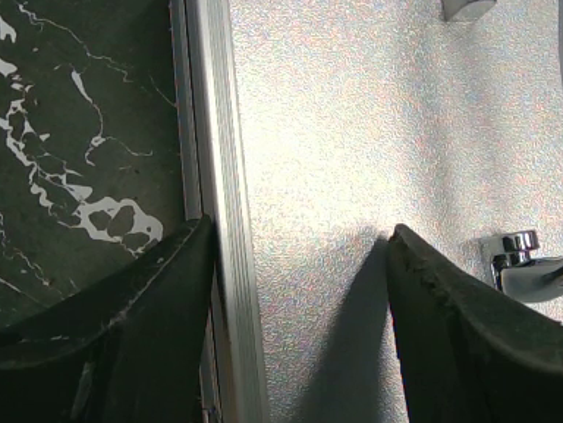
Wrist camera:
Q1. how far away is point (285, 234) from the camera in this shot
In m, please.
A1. 0.145 m.

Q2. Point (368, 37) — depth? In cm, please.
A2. 15.7 cm.

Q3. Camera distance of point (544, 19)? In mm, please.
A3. 172 mm.

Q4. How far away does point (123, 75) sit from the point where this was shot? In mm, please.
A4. 301 mm.

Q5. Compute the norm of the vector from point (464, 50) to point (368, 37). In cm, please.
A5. 3.0 cm.

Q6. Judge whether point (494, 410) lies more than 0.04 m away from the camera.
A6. Yes.

